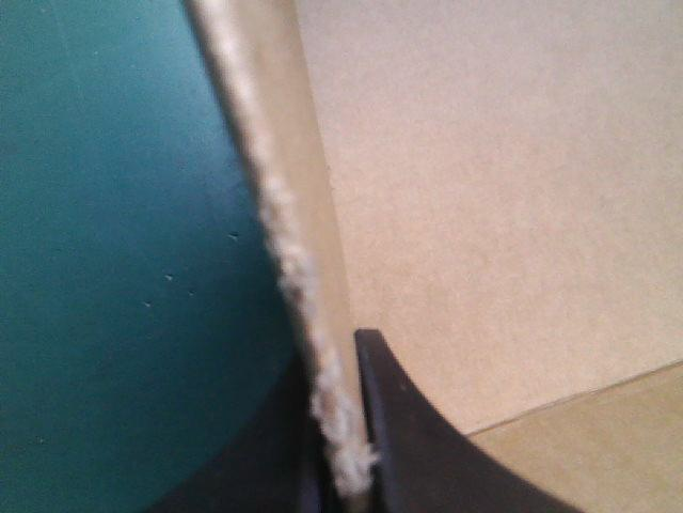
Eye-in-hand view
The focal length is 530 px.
Question: Check if the spot at pixel (190, 484) is closer to camera than the spot at pixel (235, 199). Yes or no?
Answer: Yes

Question: Can you tell how far the spot at pixel (183, 126) is from the camera? Roughly is fine. Don't use digits.
Answer: Twenty centimetres

Question: What distance is the spot at pixel (190, 442) from the camera at? Roughly is fine. Don't use digits.
Answer: Twenty-one centimetres

Question: What's the distance from my viewpoint to the spot at pixel (156, 81)? Roughly is fine. Don't use digits.
Answer: Twenty centimetres

Question: Pick the farther one: the spot at pixel (96, 300) or the spot at pixel (506, 478).
Answer: The spot at pixel (96, 300)

